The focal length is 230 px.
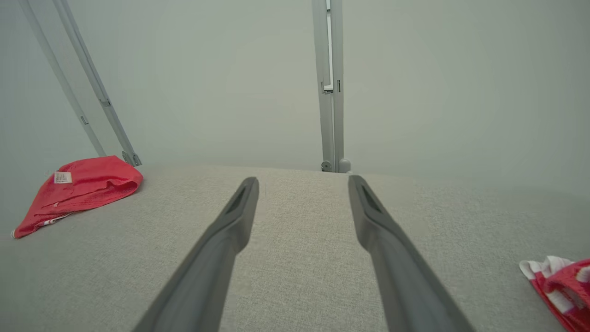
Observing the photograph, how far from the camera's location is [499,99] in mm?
560

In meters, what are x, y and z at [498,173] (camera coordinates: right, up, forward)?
(0.591, -0.025, 0.644)

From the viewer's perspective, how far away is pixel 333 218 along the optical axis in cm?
34.5

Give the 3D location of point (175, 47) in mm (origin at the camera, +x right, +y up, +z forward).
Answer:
(-412, 407, 777)

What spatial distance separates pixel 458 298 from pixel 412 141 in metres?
0.537

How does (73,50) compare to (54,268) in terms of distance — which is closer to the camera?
(54,268)

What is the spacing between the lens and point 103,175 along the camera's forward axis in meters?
0.497

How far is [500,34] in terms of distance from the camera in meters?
0.500

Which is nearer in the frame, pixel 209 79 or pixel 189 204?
pixel 189 204

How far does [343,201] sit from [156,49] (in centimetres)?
86.6

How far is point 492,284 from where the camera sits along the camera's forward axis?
0.760 feet

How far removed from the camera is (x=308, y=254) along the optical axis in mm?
292

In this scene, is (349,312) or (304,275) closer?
(349,312)

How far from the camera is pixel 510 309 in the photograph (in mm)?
208

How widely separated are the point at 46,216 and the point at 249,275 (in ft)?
1.555

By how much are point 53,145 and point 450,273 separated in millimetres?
1269

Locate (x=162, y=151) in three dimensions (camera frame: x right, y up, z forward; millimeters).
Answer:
(-617, 63, 1058)

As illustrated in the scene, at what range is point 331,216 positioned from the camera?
1.145 feet

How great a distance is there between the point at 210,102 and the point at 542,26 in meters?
0.939

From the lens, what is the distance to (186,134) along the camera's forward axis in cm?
95.4

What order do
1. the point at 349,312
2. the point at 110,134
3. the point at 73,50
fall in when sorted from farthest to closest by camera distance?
the point at 110,134, the point at 73,50, the point at 349,312

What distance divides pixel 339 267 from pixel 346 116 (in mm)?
534

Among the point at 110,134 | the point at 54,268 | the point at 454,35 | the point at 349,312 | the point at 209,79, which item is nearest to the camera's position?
the point at 349,312
